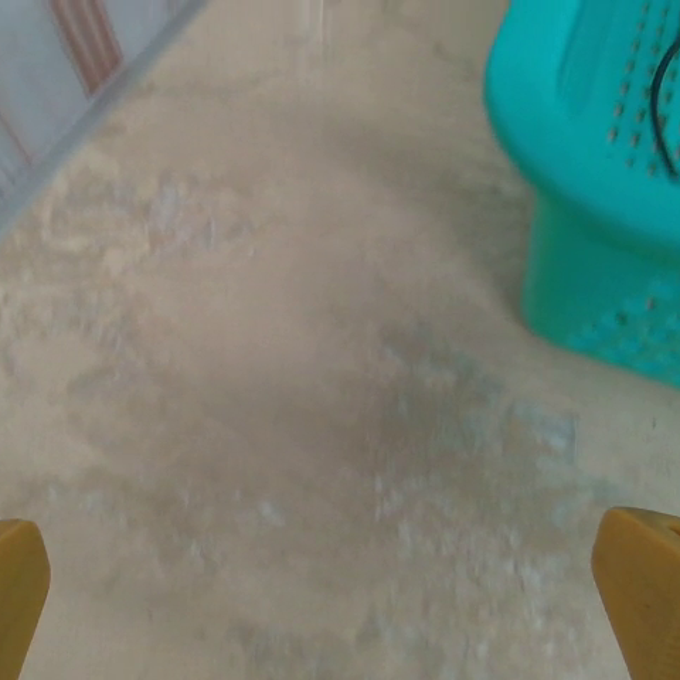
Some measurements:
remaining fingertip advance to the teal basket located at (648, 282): 1.9 inches
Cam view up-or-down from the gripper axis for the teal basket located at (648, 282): Up
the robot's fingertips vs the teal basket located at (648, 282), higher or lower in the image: Lower
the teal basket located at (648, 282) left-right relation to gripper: Right
